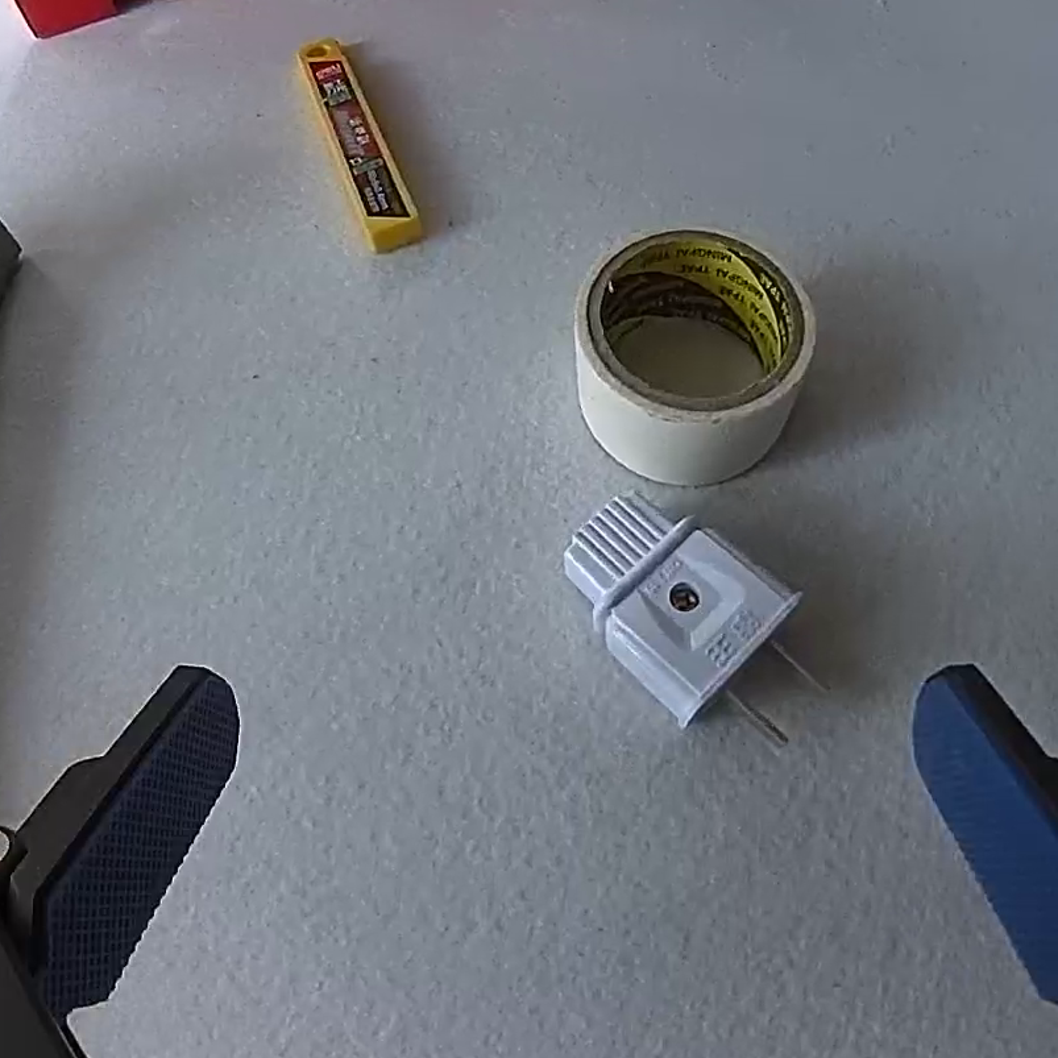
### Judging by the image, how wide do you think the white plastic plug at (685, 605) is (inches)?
About 1.6 in.

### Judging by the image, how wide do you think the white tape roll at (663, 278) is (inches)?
About 1.8 in.

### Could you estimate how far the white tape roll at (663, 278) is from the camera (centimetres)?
About 17.5 cm.

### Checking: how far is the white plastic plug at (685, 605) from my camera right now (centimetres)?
About 14.6 cm.

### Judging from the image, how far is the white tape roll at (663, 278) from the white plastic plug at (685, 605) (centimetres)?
About 7.2 cm.

